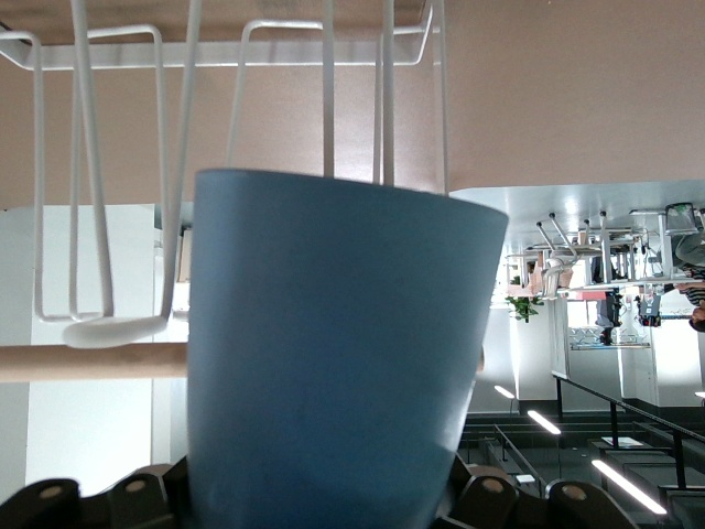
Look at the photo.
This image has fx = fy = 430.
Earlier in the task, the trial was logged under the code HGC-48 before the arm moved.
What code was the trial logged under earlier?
The code HGC-48
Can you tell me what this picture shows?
An upside-down view of an indoor room shows a large blue cup close to the camera, black gripper parts at the bottom edge, white metal bars and a wooden rod behind it, and a person and clutter in the background at right.
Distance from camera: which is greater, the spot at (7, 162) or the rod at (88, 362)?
It would be the spot at (7, 162).
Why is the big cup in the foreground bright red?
The big cup in the foreground is actually blue, not red.
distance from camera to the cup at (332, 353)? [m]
0.080 m from the camera.
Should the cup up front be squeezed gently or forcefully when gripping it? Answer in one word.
Gently
